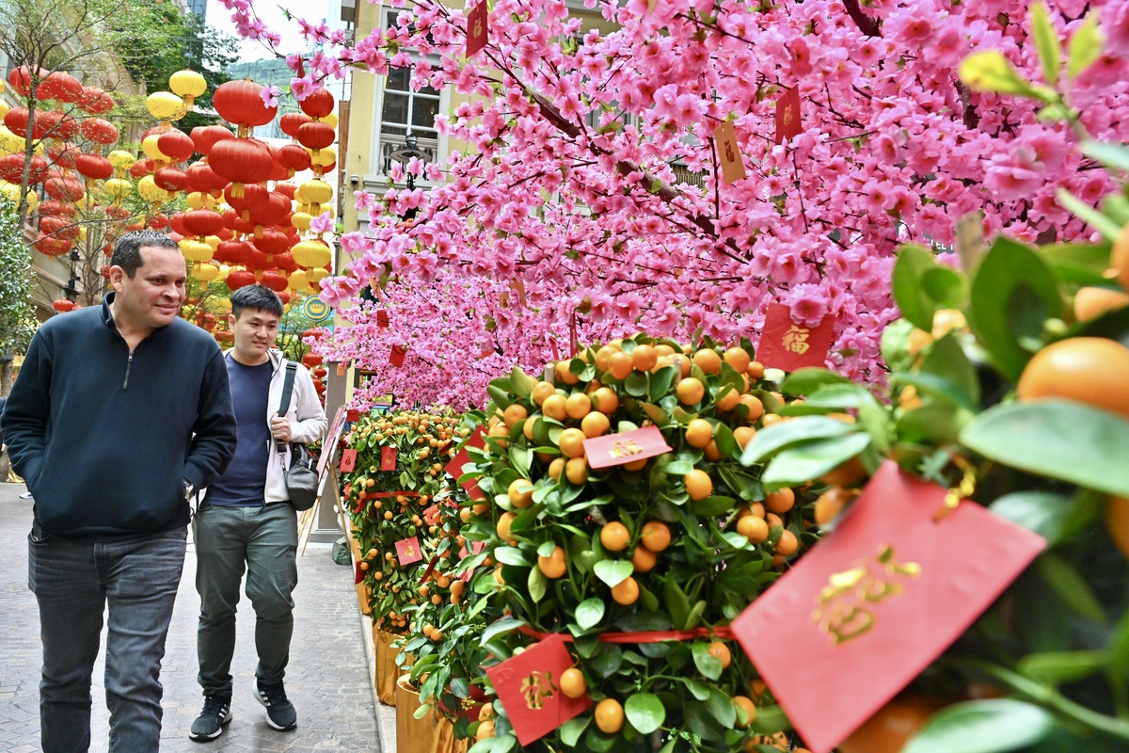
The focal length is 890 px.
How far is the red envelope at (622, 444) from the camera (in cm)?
170.6
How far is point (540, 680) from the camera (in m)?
1.674
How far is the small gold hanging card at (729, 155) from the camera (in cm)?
289.6
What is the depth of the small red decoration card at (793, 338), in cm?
239.3
